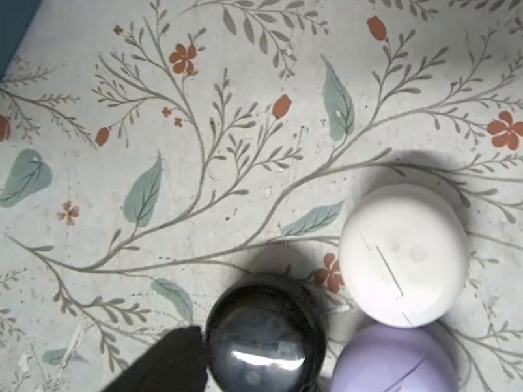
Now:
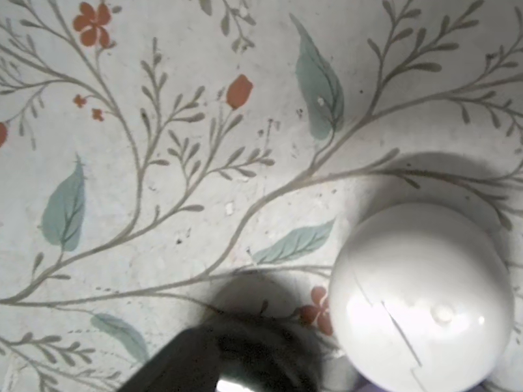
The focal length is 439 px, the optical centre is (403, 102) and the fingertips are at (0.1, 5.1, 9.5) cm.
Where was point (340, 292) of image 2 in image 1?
[347, 247]
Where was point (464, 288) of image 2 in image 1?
[435, 240]
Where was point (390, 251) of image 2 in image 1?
[383, 213]
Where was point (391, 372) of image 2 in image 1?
[382, 305]
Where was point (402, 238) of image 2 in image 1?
[391, 204]
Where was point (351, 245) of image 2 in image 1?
[355, 213]
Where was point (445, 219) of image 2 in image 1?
[422, 194]
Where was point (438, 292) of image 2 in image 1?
[415, 241]
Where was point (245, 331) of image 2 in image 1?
[275, 282]
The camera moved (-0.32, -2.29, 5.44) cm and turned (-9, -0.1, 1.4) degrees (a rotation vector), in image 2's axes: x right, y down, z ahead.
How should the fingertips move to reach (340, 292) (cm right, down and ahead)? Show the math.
Match in image 1: (347, 247)
Lens distortion: small
Corrected for the turn = (347, 247) rotated by (9, 0.1, -1.4) degrees = (352, 175)
Shift in y = 175 - 292 = -117 px
Pixels from centre = 175 - 102 = 73 px
Depth = (focal length * move down - pixels from centre * move ahead) / shift = (439 * (-2.29) - 73 * 5.44) / (-117) = (-1005.31 - 397.12) / (-117) = -1402.43 / (-117) = 12.0 cm
Right of the camera: about -1.7 cm
Down from the camera: about 4.9 cm
From the fingertips = (right, down, depth) - fingertips = (-1.7, 4.9, 12.0) - (0.1, 5.1, 9.5) = (-1.8, -0.2, 2.5) cm
Would the fingertips close on that exact spot? no
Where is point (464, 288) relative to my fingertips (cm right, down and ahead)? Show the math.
Match in image 1: (435, 240)
Lens distortion: small
Corrected for the turn = (435, 240) rotated by (9, 0.1, -1.4) degrees = (437, 166)
Shift in y = 166 - 288 = -122 px
Pixels from centre = 166 - 102 = 64 px
Depth = (focal length * move down - pixels from centre * move ahead) / shift = (439 * (-2.29) - 64 * 5.44) / (-122) = (-1005.31 - 348.16) / (-122) = -1353.47 / (-122) = 11.1 cm
Right of the camera: about 1.6 cm
Down from the camera: about 4.4 cm
From the fingertips = (right, down, depth) - fingertips = (1.6, 4.4, 11.1) - (0.1, 5.1, 9.5) = (1.5, -0.7, 1.6) cm
Would the fingertips close on that exact spot? no
